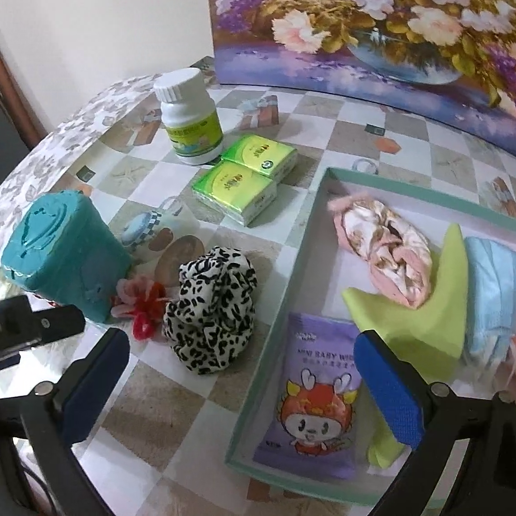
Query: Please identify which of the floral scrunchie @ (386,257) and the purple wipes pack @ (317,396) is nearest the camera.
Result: the purple wipes pack
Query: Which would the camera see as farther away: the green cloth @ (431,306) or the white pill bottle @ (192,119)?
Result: the white pill bottle
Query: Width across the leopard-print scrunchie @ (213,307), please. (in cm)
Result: roughly 5.9 centimeters
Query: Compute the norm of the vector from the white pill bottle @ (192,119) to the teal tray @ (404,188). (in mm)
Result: roughly 209 millimeters
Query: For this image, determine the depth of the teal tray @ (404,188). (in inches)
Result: roughly 7.9 inches
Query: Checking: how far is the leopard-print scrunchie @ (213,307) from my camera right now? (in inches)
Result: roughly 6.7 inches
